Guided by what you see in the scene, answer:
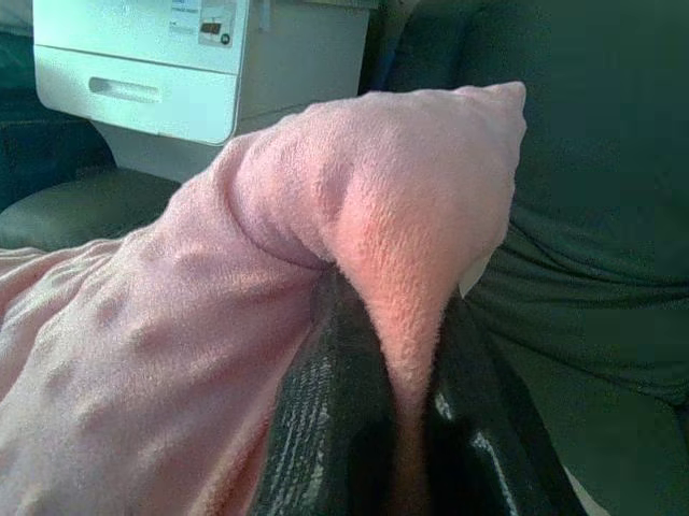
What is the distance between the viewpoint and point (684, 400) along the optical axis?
0.65 m

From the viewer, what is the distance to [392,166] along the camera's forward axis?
0.07 meters

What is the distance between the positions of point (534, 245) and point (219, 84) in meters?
0.52

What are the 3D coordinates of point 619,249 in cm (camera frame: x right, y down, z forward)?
(41.3, -0.7, 64.7)

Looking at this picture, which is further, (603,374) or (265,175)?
(603,374)

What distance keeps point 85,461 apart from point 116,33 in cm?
61.4

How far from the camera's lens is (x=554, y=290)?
0.69 metres

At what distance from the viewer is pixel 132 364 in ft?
0.30

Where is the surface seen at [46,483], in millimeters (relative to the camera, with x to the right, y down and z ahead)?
(-57, 44, 83)

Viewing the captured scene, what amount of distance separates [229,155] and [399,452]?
0.270 ft

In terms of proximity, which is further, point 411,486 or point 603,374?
point 603,374

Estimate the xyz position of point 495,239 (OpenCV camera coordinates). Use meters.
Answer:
(0.030, -0.003, 0.087)

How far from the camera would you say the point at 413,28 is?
0.82 metres

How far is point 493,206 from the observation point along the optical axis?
3.39 inches

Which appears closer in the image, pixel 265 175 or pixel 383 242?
pixel 383 242

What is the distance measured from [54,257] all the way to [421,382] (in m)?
0.17

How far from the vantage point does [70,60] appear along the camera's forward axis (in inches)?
23.09

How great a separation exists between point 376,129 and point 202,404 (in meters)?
0.07

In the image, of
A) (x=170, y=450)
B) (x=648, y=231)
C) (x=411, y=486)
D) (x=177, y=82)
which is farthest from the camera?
(x=648, y=231)

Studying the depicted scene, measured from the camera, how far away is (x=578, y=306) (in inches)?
26.63

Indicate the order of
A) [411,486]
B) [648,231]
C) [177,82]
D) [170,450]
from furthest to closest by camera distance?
[648,231]
[177,82]
[170,450]
[411,486]

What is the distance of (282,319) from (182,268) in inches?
1.07

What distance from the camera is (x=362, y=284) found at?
0.234 feet
